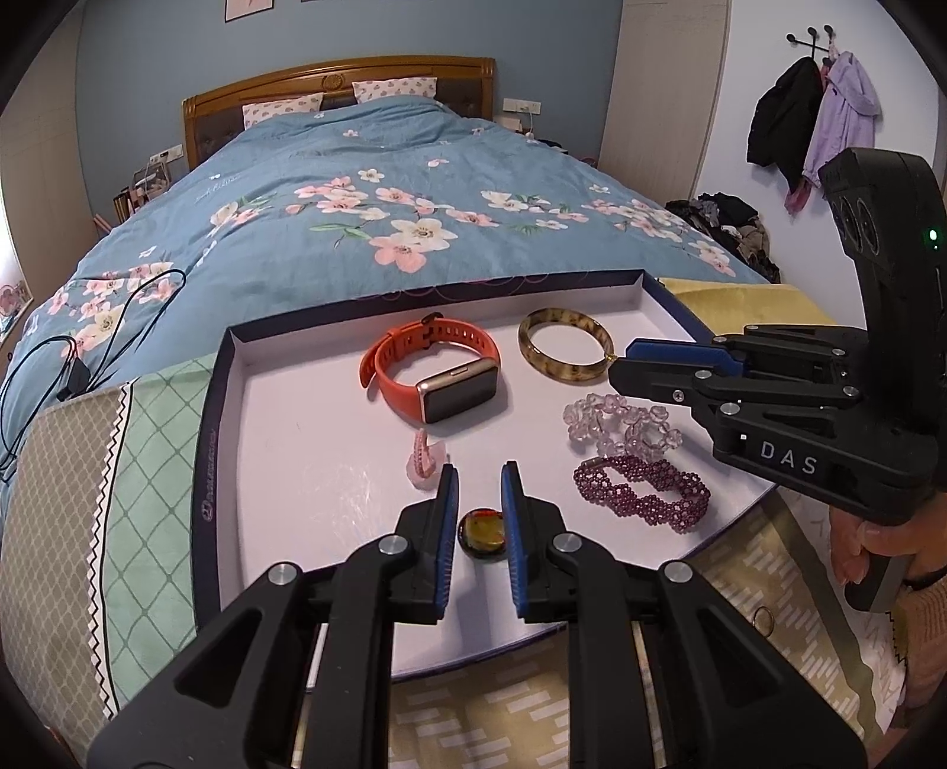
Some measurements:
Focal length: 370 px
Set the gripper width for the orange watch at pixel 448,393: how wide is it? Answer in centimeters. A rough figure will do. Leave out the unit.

7

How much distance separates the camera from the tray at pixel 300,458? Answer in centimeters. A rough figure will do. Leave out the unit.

16

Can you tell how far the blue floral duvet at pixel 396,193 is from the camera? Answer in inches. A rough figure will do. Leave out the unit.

25

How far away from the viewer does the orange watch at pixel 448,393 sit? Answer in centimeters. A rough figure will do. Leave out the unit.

17

